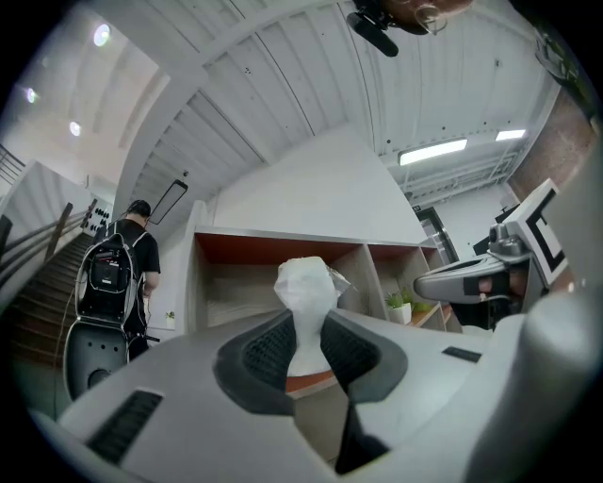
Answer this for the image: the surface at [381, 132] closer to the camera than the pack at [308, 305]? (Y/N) N.
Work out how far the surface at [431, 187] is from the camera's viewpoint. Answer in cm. 239.1 centimeters.
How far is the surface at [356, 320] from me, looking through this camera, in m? 0.080 meters.
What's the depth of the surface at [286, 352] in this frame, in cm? 9.1 centimeters.
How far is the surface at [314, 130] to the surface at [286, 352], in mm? 1852 millimeters.
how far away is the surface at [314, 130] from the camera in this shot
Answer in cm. 138.2 centimeters.
